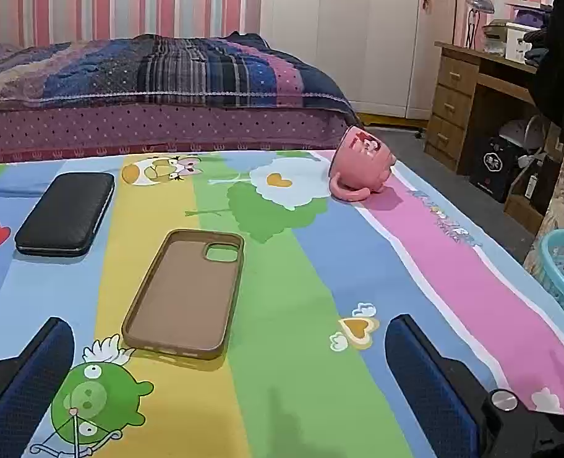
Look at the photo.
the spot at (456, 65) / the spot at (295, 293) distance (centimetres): 221.5
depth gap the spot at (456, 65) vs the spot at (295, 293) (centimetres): 166.1
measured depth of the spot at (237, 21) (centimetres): 273.1
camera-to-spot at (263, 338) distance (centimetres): 27.4
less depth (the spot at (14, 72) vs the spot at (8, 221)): spot at (8, 221)
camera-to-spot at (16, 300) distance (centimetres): 25.9
